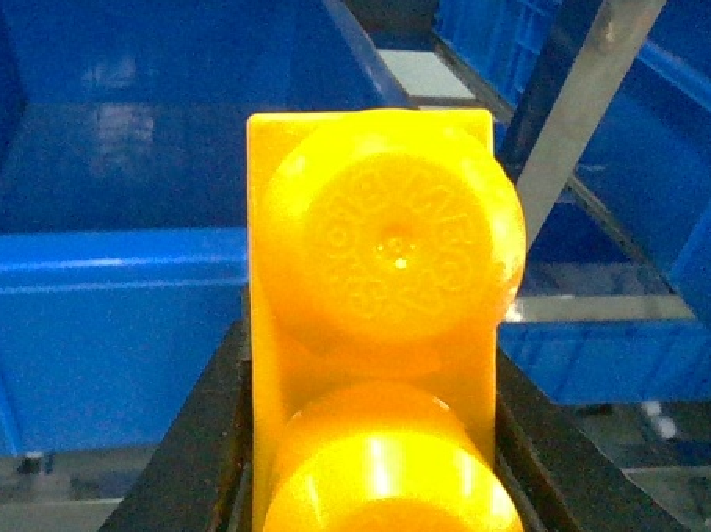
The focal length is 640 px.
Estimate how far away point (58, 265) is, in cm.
26.9
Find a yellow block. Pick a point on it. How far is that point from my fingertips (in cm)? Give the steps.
Where the fingertips would meet: pixel (349, 348), depth ≈ 10.0 cm
Yellow block: pixel (382, 332), depth ≈ 6.7 cm
Forward = object depth - fingertip depth = 6.7 - 10.0 = -3.3 cm
Right of the fingertips ≈ 0.1 cm
Down from the fingertips ≈ -0.9 cm
Straight-line distance = sqrt(forward^2 + right^2 + down^2) = sqrt((-3.3)^2 + 0.1^2 + (-0.9)^2) = 3.4 cm
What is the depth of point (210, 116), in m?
0.727
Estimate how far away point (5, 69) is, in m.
0.664
